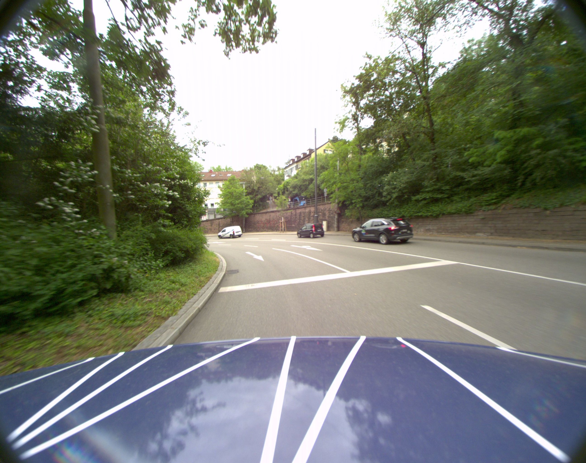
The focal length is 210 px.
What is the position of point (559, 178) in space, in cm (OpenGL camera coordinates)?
(1287, 266, -999)

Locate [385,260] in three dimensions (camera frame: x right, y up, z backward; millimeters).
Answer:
(3925, -1132, -8828)

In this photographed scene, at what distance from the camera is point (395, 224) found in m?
12.0

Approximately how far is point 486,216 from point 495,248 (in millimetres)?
4620

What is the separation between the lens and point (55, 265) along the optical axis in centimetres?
344

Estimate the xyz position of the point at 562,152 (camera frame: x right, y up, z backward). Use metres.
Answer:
(12.76, 3.84, -9.78)

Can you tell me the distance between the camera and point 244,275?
8.22 m

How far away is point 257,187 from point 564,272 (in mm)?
44852

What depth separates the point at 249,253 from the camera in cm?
1490

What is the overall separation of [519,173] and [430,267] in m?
10.5

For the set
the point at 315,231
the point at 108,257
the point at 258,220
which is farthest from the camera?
the point at 258,220

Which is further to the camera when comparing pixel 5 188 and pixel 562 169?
pixel 562 169

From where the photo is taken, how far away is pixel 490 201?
12790 millimetres

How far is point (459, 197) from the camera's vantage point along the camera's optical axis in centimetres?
1500

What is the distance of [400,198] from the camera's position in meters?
20.6

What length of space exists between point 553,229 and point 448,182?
23.1 ft

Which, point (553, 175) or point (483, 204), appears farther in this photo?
point (483, 204)

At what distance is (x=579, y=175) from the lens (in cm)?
1021

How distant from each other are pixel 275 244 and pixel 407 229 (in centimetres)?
1158

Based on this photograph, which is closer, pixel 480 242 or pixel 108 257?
pixel 108 257

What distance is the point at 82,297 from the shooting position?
3.38 m

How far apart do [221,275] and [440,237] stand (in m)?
15.3

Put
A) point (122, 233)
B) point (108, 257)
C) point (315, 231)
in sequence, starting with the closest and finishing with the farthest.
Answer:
point (108, 257) < point (122, 233) < point (315, 231)
